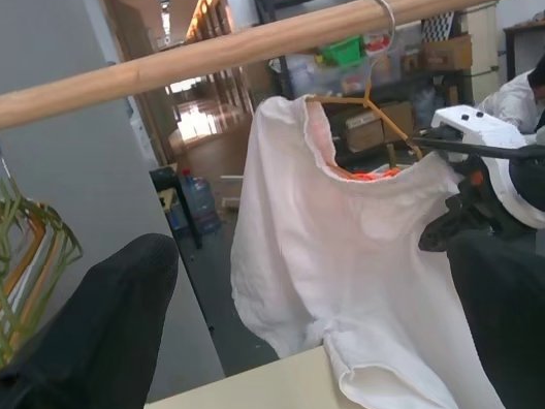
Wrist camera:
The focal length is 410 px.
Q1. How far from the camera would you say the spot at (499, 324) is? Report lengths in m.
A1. 0.078 metres

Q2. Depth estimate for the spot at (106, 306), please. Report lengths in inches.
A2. 2.6 inches

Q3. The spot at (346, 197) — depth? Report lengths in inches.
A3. 16.9 inches

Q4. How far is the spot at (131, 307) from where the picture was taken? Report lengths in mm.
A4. 72 millimetres

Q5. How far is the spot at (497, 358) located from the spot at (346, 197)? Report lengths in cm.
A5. 35.3 centimetres

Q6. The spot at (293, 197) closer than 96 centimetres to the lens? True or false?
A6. True

